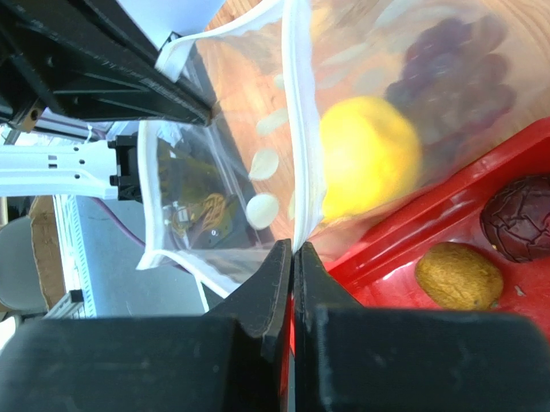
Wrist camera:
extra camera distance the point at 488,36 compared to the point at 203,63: 12.6cm
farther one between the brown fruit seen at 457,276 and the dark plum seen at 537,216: The brown fruit
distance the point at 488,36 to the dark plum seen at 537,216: 18.5cm
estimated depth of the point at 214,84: 20.9cm
